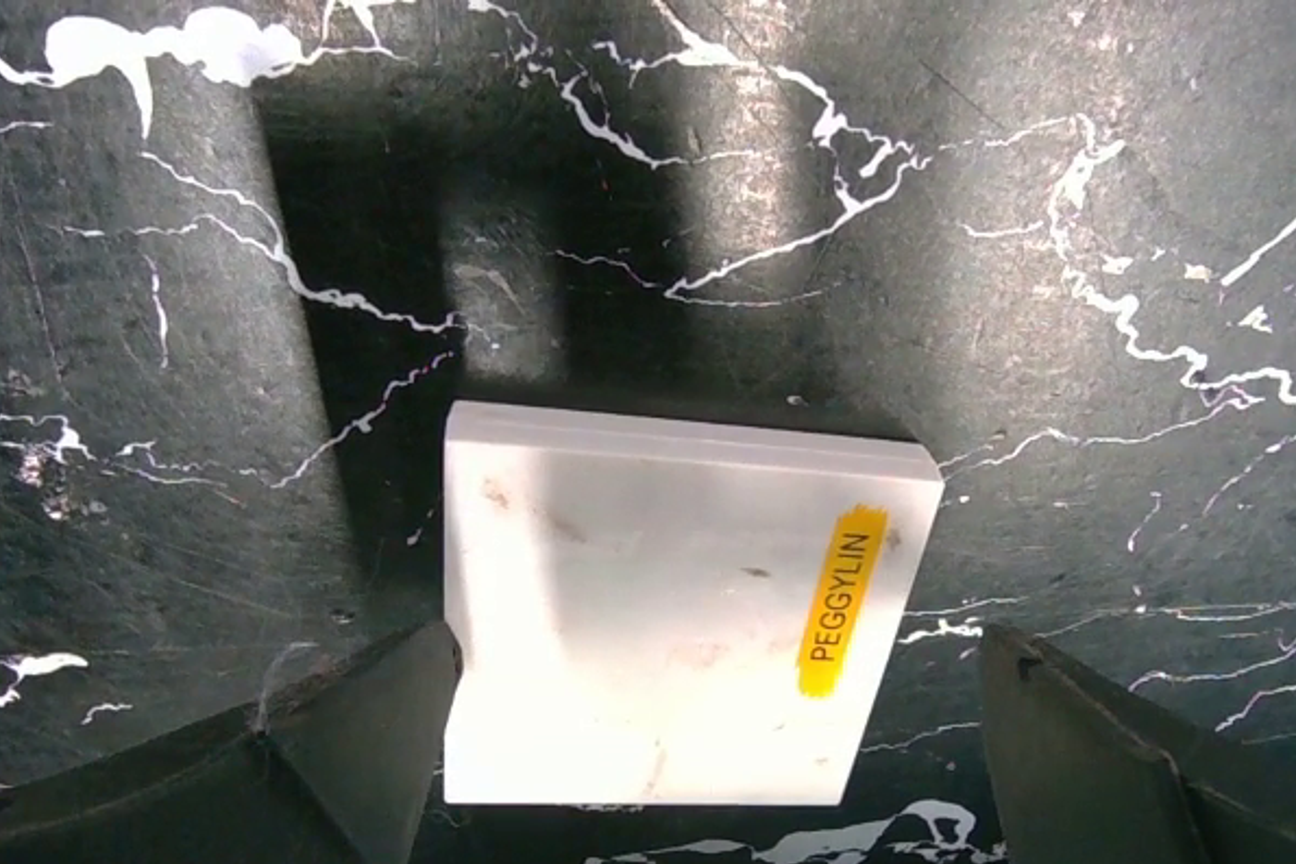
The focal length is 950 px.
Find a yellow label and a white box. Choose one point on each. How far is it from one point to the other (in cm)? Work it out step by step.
Yellow label: pixel (854, 545), depth ≈ 15.2 cm
White box: pixel (682, 556), depth ≈ 14.9 cm
Offset in the image plane ≈ 2.7 cm
Depth offset = 15.2 - 14.9 = 0.3 cm
Total distance = √(offset in the image plane² + depth offset²) = √(2.7² + 0.3²) = 2.7 cm
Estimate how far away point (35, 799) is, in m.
0.078
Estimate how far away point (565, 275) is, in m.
0.134
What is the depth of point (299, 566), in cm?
15.4
